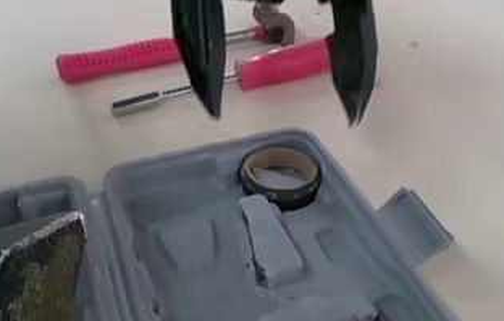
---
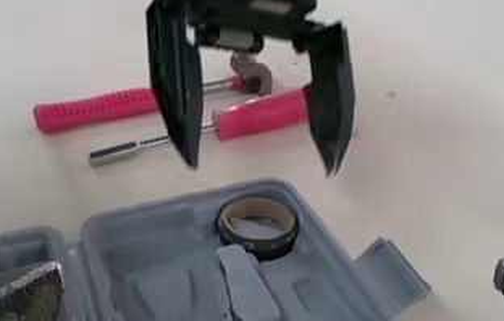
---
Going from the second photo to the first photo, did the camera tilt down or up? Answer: down
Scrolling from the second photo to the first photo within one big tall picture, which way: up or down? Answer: down
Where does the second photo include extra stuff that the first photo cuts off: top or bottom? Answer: top
